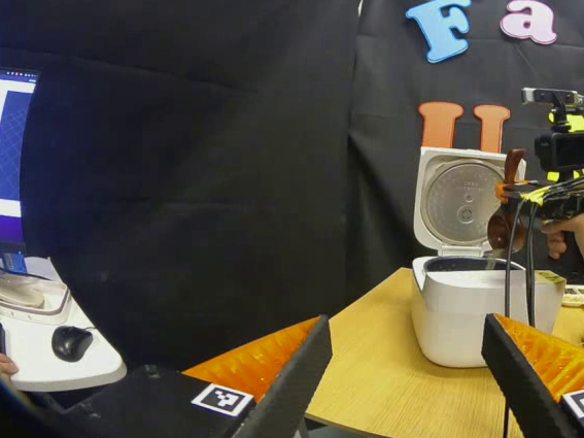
Would the point at <330, 394> be more than 90 cm from the camera in this shot?
nope
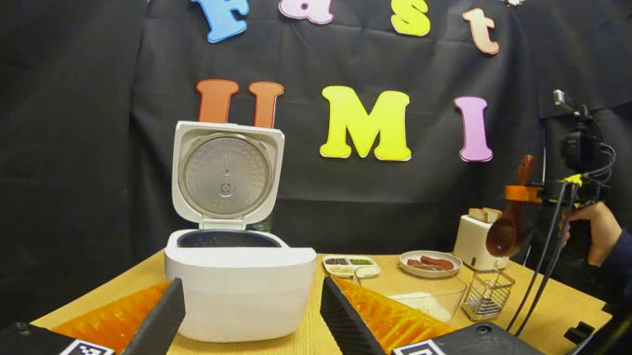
Would the point at <439, 169> be more than 70 cm from the camera in this shot?
yep
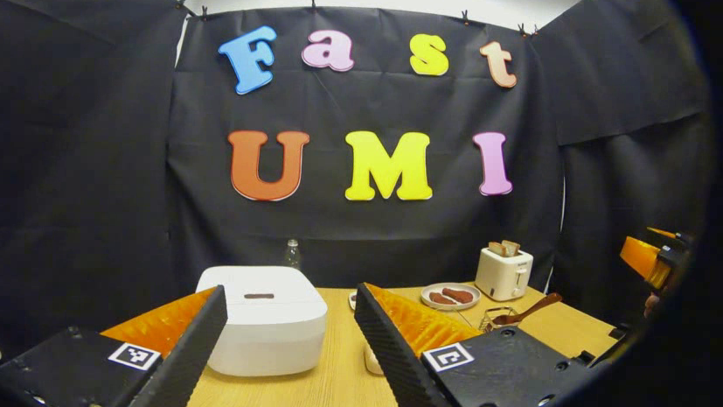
Would the point at <302, 292> be more than 21 cm from the camera in this shot?
yep
